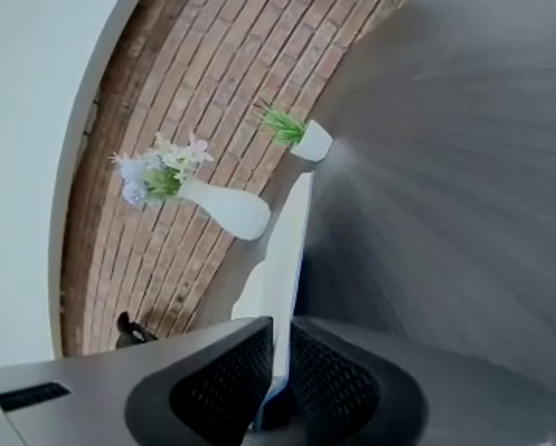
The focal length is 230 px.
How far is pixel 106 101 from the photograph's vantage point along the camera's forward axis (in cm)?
66.0

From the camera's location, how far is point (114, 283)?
973mm

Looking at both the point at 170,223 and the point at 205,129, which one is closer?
the point at 205,129

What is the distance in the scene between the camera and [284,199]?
0.484m

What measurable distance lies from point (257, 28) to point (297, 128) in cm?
53.1

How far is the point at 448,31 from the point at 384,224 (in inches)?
8.87

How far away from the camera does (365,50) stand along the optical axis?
17.21 inches

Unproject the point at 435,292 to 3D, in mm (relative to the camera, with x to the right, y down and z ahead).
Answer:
(82, 38, 108)

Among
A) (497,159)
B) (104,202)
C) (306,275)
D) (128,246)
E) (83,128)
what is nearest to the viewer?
(497,159)

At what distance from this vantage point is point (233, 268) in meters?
0.651

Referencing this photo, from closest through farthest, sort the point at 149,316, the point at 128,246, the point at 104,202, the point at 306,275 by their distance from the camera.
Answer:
1. the point at 306,275
2. the point at 104,202
3. the point at 128,246
4. the point at 149,316

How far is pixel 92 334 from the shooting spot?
1.129m

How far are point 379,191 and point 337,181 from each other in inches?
3.75

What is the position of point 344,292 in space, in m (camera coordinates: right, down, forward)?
(0.052, 0.056, 0.179)

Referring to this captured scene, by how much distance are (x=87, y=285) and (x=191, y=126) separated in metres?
0.948

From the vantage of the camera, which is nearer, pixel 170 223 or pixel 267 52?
pixel 267 52

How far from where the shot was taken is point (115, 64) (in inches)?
24.00

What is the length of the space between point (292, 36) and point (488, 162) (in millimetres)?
758

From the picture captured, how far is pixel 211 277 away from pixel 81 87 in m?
0.835

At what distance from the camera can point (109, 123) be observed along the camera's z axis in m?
0.693

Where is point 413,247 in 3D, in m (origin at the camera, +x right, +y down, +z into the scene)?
(0.085, 0.017, 0.134)

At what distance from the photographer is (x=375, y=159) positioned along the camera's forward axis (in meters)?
0.220

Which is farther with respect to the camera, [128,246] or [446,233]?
[128,246]
